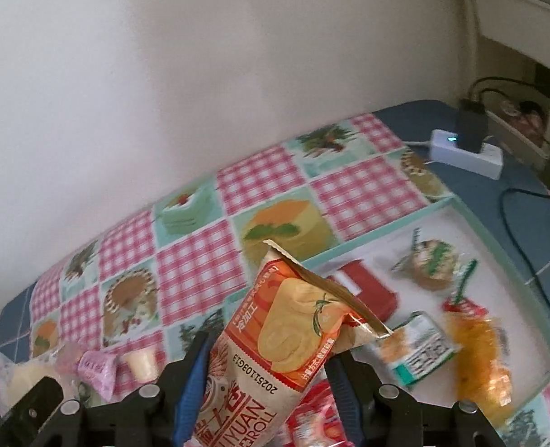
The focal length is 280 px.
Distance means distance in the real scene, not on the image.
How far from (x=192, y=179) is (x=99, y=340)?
0.991 feet

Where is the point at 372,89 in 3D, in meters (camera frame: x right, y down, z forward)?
(0.173, -0.243, 0.436)

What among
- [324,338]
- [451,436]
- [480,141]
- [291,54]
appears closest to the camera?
[451,436]

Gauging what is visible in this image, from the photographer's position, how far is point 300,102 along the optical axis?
42.7cm

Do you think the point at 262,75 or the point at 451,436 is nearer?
the point at 451,436

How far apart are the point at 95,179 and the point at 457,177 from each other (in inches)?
22.21

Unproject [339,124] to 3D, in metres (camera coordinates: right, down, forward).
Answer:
(0.109, -0.169, 0.442)

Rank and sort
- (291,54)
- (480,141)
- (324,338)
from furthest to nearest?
(291,54) > (480,141) > (324,338)

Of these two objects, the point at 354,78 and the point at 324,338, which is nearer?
the point at 324,338

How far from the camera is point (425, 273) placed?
23.6 centimetres

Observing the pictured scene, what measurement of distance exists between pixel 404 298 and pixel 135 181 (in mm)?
437

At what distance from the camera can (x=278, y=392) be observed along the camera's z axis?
79 mm

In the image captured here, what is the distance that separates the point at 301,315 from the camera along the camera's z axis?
88mm

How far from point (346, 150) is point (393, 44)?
9.13 inches

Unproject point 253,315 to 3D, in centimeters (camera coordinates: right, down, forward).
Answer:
(-0.7, 3.2, 9.4)

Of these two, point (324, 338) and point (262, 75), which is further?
point (262, 75)

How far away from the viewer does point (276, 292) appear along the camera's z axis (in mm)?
95

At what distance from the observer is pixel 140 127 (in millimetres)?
380

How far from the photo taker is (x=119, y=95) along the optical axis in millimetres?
336

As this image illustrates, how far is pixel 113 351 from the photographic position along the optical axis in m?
0.301

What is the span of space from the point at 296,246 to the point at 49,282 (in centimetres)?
49.8

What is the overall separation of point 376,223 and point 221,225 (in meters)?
0.201

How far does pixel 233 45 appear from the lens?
34.1cm
